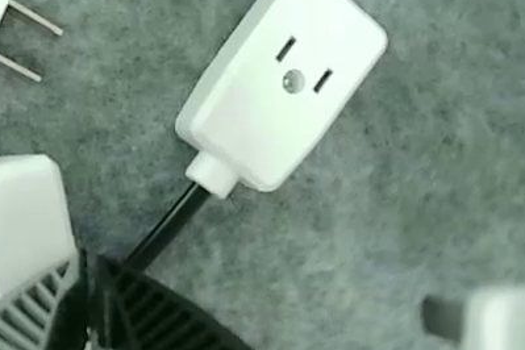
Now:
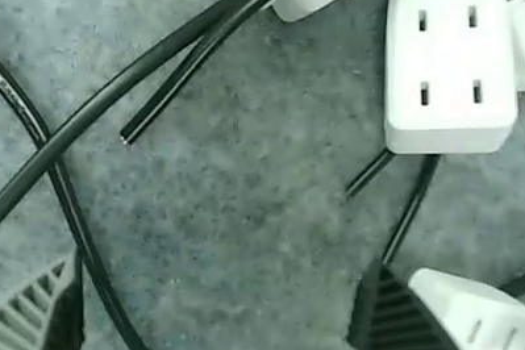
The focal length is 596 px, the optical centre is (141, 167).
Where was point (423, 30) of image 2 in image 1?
out of view
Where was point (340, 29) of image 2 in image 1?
out of view
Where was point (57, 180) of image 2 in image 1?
out of view
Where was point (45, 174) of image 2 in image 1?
out of view
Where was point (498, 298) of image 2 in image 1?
out of view
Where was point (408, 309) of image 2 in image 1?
on the gripper
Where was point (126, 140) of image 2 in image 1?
out of view
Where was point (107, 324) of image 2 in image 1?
out of view
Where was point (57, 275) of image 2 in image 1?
on the gripper
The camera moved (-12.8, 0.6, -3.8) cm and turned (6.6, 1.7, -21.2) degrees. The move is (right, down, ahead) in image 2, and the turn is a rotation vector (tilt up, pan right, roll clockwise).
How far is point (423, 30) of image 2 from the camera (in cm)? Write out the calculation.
Same point in image 1: out of view, so can't triangulate
Depth by eye: about 13.5 cm
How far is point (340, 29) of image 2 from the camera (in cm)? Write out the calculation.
Same point in image 1: out of view, so can't triangulate
Depth by eye: about 14.2 cm
